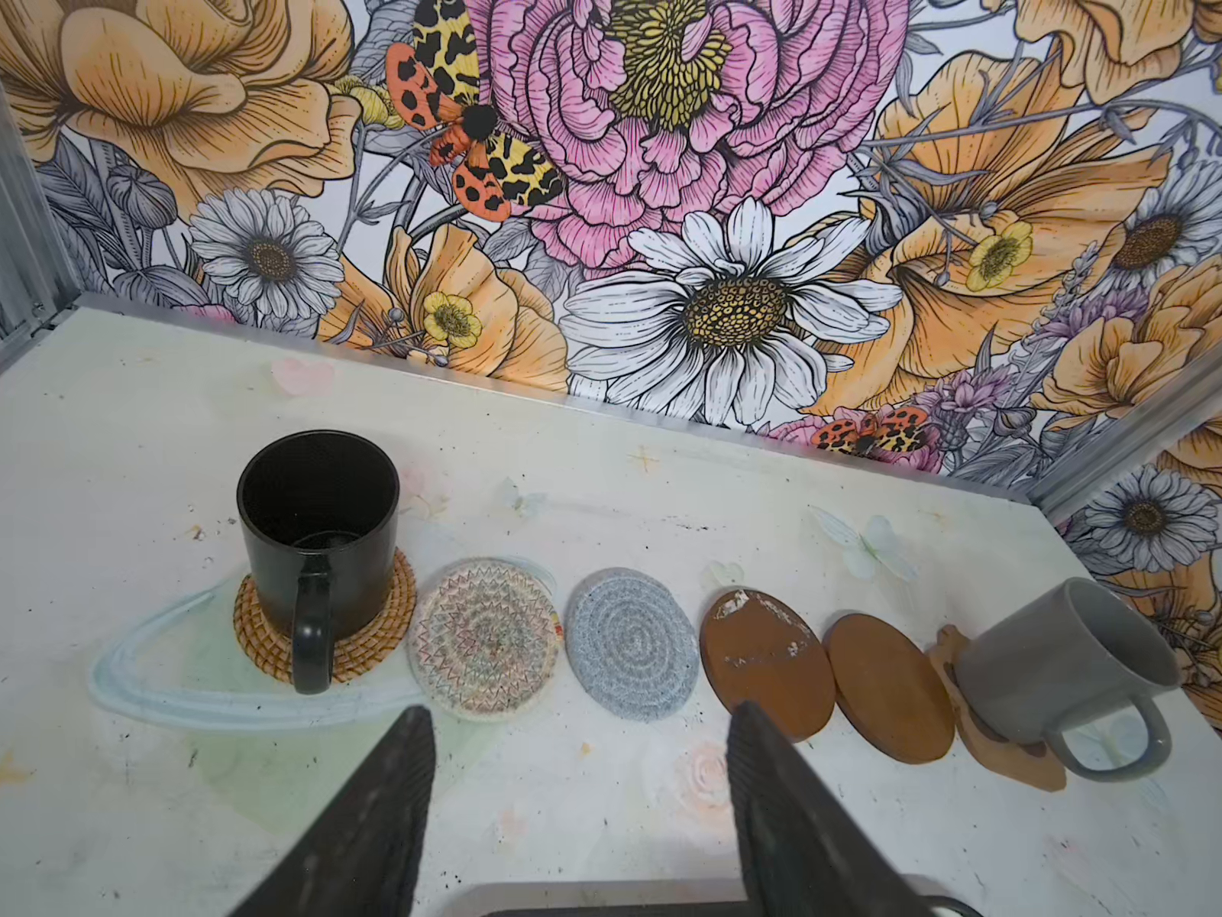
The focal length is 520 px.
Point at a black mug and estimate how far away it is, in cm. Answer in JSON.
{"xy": [320, 485], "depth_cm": 33.2}
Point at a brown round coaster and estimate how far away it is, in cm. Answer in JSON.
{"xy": [763, 654], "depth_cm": 40.3}
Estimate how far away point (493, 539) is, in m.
0.417
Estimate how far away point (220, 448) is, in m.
0.400
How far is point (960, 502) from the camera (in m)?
0.655
